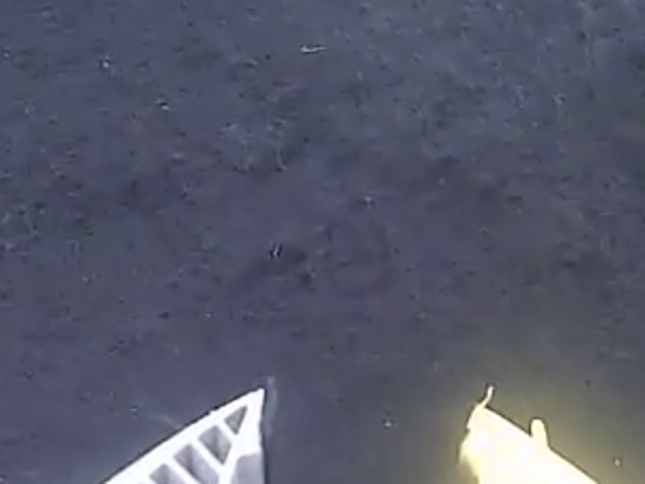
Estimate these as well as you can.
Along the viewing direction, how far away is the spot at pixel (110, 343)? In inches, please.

8.0 in.

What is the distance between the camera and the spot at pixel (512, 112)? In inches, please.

9.2 in.

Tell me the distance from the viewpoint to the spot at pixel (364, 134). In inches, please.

9.0 in.

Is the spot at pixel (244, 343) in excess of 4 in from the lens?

Yes.

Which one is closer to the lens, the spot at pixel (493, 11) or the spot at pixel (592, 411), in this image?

The spot at pixel (592, 411).

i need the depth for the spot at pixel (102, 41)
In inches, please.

9.4 in.

